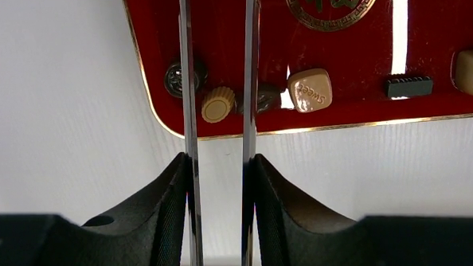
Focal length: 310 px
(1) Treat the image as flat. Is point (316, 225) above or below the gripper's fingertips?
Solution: Point (316, 225) appears below the gripper's fingertips in the image.
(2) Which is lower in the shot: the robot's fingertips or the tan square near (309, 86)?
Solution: In the shot, the robot's fingertips appear lower than the tan square near (309, 86).
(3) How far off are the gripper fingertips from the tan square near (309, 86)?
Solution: Something like 8.3cm.
